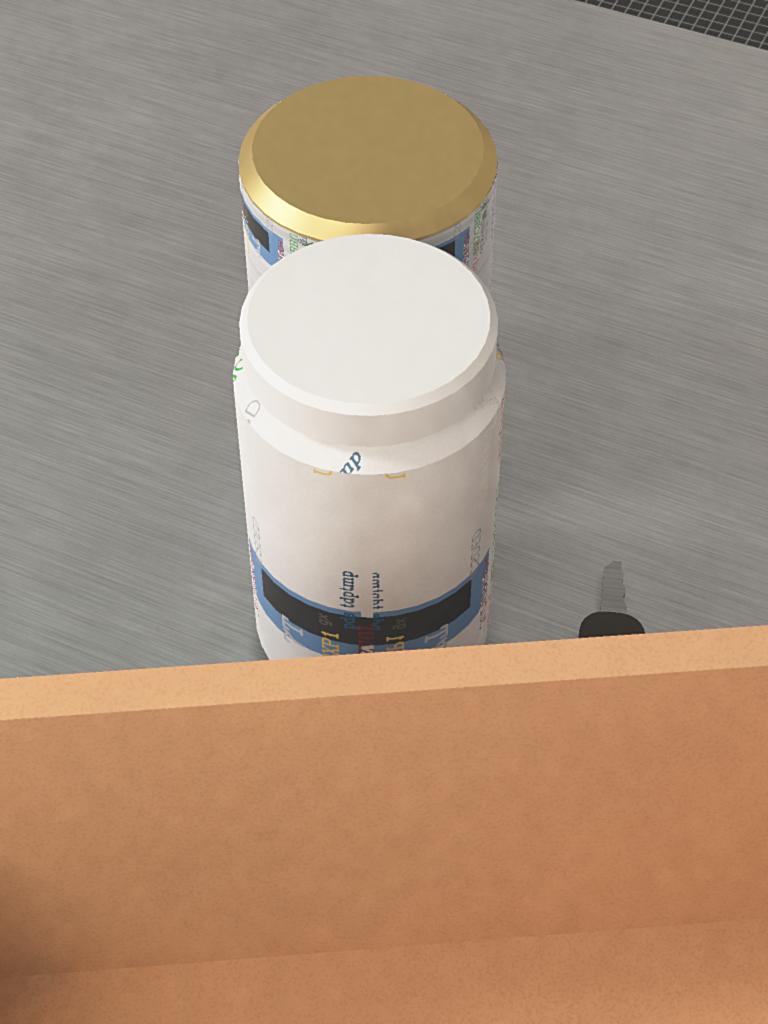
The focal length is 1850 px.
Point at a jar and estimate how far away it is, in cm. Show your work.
Pixel: (370, 448)
Opposite edges: (240, 452), (501, 434)
Span in pixels = √((501 − 240)² + (452 − 434)²) = 262 px
Actual span ≈ 6.7 cm
Depth = focal length × actual span ÷ span in pixels = 1850 × 6.7 ÷ 262 = 47.3 cm
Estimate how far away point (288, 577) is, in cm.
49.3
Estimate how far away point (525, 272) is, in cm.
65.3
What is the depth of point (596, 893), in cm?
46.9
